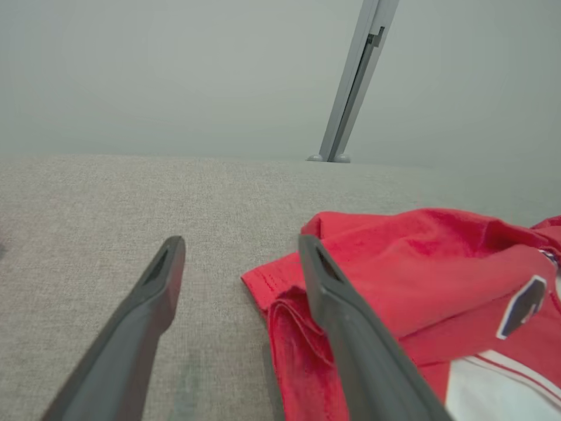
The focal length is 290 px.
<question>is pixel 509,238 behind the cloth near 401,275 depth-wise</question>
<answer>yes</answer>
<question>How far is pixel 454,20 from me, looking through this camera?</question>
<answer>around 57.5 centimeters</answer>
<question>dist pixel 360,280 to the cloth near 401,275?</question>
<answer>around 2.4 centimeters</answer>
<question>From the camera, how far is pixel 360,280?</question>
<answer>around 17.8 centimeters</answer>
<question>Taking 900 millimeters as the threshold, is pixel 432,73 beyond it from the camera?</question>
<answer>no</answer>
